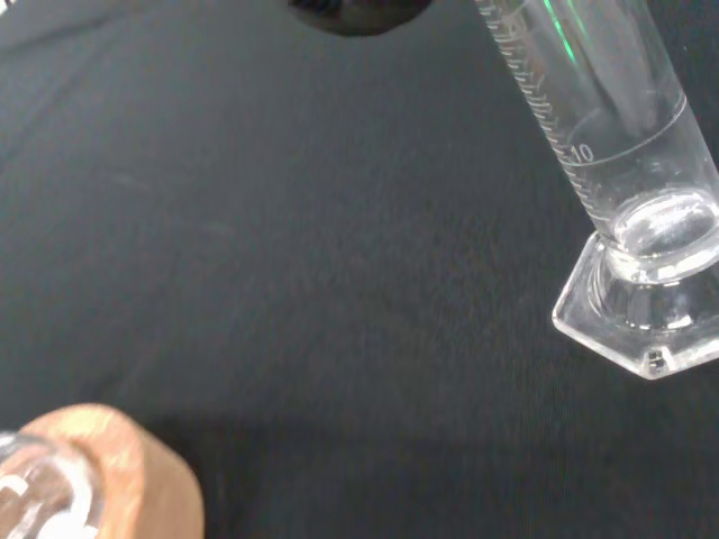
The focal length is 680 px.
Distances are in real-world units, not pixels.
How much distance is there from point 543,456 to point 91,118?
1.253 feet

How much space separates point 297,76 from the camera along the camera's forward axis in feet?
1.22

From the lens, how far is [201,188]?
337mm

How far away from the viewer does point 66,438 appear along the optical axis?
204mm

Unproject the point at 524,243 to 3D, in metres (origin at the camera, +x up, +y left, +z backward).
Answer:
(0.009, -0.053, -0.228)

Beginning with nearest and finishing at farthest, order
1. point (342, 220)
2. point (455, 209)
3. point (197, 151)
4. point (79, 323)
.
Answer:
1. point (455, 209)
2. point (342, 220)
3. point (79, 323)
4. point (197, 151)

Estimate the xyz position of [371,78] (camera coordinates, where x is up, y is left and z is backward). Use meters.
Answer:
(0.095, -0.004, -0.339)

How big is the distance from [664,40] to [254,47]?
0.792ft

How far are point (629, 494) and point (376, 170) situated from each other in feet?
0.55

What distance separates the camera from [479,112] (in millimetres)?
285

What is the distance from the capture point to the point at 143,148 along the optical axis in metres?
0.39

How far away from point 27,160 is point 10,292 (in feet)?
0.45

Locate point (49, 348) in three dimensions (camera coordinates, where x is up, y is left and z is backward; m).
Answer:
(-0.034, 0.135, -0.299)

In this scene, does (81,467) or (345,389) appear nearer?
(81,467)

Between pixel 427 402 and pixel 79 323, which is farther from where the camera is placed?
pixel 79 323

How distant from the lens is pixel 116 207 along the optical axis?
1.178 feet

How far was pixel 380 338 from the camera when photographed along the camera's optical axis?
22.6 centimetres

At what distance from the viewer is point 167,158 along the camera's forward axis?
37.1 cm

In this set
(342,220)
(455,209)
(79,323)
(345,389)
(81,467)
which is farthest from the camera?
(79,323)

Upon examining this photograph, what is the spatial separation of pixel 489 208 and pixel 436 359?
65mm

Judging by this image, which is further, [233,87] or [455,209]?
[233,87]

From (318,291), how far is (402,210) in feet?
0.15

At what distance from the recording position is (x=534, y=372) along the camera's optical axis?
19.4 cm
